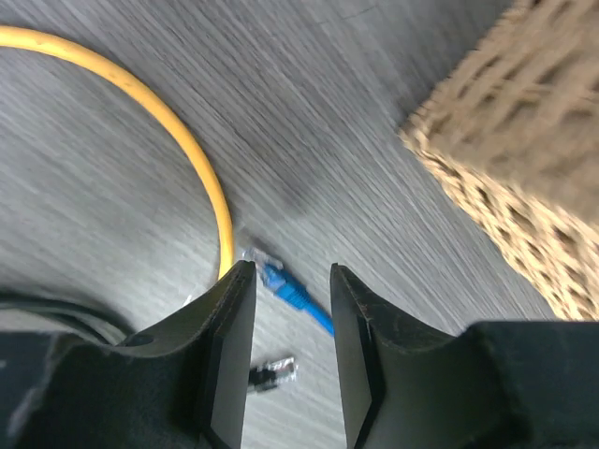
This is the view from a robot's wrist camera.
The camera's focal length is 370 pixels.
the blue plug @ x=288, y=293 camera distance	7.1 in
the blue plug @ x=288, y=293 to pixel x=349, y=259 straight line	1.4 in
nearest pick (pixel x=313, y=224, pixel x=547, y=71)	Pixel x=547, y=71
proximity winner pixel x=380, y=279 vs pixel x=96, y=181	Pixel x=96, y=181
depth of pixel x=116, y=34	4.9 in
camera distance pixel x=349, y=259 minus pixel x=503, y=64	2.1 in
